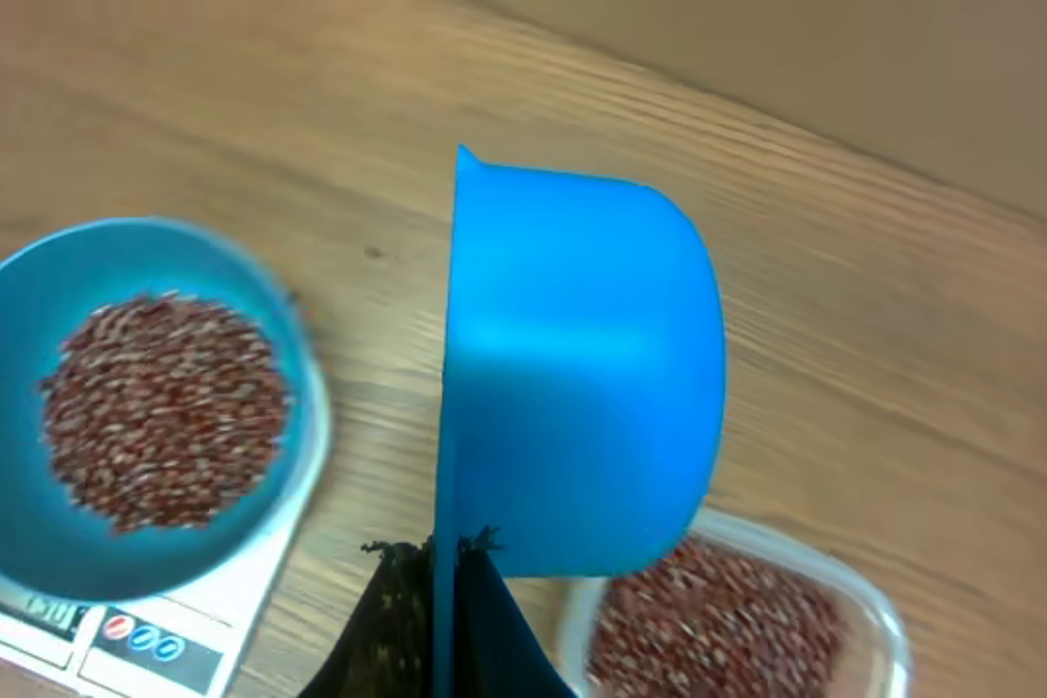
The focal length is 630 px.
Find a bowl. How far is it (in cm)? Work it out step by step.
Location: (6, 516)
Edge pixels: (25, 586), (202, 231)
Span in the image = √((202 - 25)² + (586 - 231)²) = 397 px
True span ≈ 16.7 cm
Depth = focal length × true span / span in the image = 630 × 16.7 / 397 = 26.5 cm
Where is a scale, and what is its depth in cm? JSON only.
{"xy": [158, 646], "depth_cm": 32.7}
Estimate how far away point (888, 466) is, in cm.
38.4
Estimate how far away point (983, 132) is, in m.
0.424
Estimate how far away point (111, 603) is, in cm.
25.1
